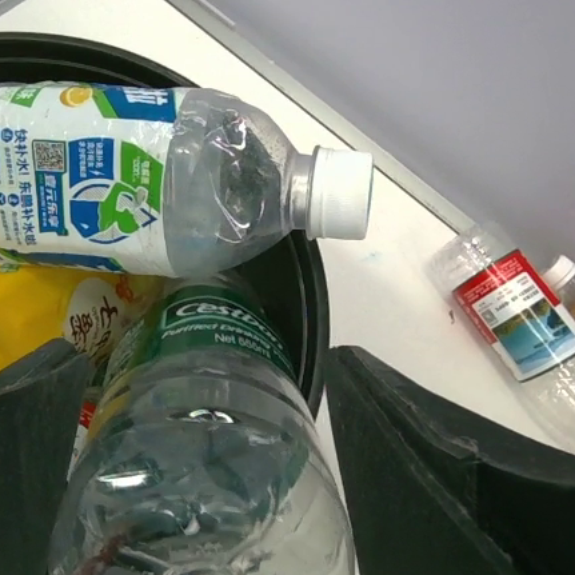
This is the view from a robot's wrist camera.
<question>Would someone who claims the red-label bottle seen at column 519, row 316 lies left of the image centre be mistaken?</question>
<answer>yes</answer>
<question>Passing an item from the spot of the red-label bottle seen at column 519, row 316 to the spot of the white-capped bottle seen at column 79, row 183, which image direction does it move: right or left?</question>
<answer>left</answer>
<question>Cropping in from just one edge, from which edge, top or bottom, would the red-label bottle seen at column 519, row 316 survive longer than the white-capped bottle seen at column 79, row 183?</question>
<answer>top</answer>
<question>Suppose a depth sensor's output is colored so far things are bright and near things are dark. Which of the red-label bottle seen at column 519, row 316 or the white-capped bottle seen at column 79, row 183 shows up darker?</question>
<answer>the white-capped bottle</answer>
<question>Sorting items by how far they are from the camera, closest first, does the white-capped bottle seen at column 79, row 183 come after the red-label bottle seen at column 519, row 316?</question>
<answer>no</answer>
